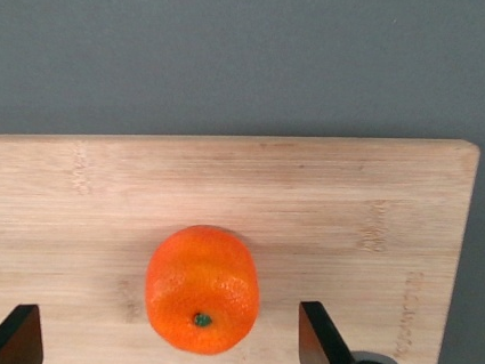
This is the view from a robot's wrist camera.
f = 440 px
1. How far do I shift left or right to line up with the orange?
right by 1.2 centimeters
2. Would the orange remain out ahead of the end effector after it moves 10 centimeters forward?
no
